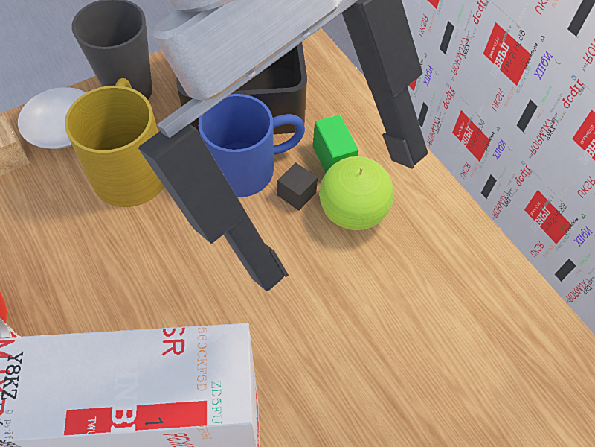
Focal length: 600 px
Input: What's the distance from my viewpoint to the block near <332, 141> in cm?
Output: 63 centimetres
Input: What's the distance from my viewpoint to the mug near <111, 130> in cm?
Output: 65 centimetres
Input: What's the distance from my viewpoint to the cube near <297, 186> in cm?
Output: 62 centimetres
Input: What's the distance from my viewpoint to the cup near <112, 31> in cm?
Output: 68 centimetres
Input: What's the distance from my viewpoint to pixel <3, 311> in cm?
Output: 54 centimetres
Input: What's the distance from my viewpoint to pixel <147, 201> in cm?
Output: 64 centimetres
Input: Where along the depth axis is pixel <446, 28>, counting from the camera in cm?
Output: 87 centimetres
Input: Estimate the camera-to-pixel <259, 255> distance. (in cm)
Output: 32 centimetres
